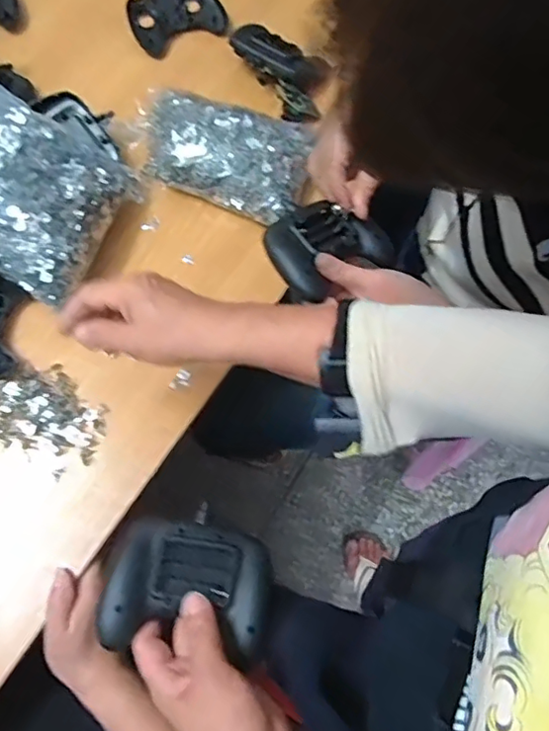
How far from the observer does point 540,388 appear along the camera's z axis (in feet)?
1.045

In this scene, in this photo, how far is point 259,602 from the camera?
419 millimetres

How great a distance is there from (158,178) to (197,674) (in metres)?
0.507

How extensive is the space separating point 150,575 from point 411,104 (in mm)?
349

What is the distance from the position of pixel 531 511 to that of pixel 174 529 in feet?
0.874

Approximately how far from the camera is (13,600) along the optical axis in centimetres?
51.5

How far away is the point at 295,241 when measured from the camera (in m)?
0.511

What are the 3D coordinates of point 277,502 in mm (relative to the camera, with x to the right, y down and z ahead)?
(7, 315, 1309)

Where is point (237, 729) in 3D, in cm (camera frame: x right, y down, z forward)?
(-2.2, 21.7, 34.4)

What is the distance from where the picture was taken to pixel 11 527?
21.06 inches

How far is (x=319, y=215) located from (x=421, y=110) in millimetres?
314

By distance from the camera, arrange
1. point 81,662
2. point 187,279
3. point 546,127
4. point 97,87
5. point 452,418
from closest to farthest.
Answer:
1. point 546,127
2. point 452,418
3. point 81,662
4. point 187,279
5. point 97,87

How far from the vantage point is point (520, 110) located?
8.49 inches

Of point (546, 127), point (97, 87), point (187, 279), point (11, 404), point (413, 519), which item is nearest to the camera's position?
point (546, 127)

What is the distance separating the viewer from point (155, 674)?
385mm

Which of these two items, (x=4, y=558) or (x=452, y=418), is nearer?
(x=452, y=418)

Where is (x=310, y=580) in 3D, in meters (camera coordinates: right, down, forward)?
(0.080, 0.482, 1.282)

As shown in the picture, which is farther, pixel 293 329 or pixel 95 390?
pixel 95 390

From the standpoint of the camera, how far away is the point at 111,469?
21.62 inches

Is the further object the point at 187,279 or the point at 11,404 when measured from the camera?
the point at 187,279

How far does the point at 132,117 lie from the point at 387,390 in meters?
0.516

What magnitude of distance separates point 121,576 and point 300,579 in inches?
37.37

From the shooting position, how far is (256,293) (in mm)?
599
